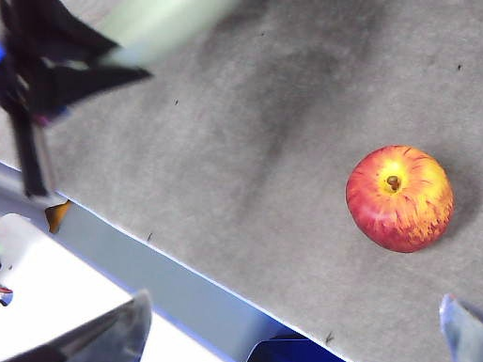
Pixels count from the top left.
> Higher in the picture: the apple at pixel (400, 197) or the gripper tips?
In the picture, the apple at pixel (400, 197) appears higher than the gripper tips.
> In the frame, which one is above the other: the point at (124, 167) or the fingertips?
In the frame, the point at (124, 167) is above the fingertips.
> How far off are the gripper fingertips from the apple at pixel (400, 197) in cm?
From the fingertips, the distance to the apple at pixel (400, 197) comes to 15.8 cm.
